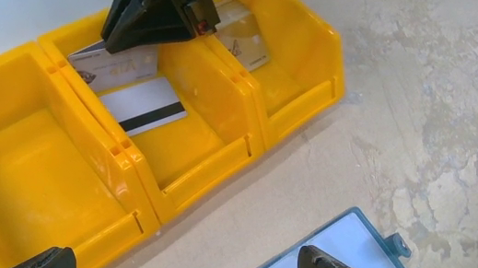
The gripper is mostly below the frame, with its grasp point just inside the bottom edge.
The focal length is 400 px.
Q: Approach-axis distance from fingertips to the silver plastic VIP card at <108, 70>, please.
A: 0.26 metres
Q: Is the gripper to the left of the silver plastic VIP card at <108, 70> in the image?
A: nope
